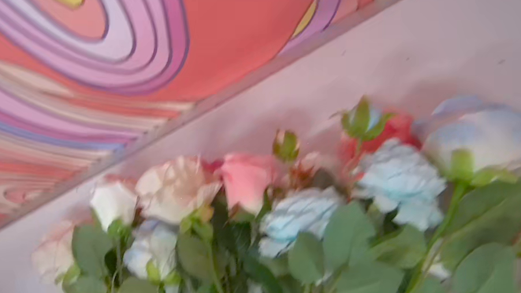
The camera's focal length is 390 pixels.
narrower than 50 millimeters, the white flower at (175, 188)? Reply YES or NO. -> NO.
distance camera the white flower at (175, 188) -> The depth is 346 millimeters.
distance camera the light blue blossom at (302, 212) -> The light blue blossom at (302, 212) sits about 280 millimeters away.
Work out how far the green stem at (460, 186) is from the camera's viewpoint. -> Roughly 279 millimeters.
